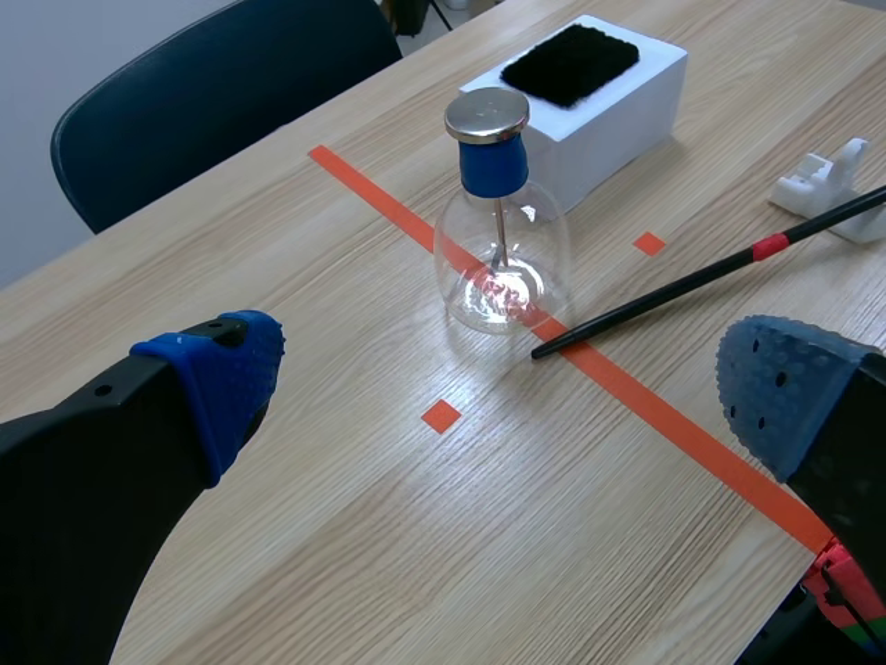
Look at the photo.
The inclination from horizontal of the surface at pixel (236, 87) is 53 deg.
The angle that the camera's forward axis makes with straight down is 37 deg.
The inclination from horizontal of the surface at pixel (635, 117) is 89 deg.
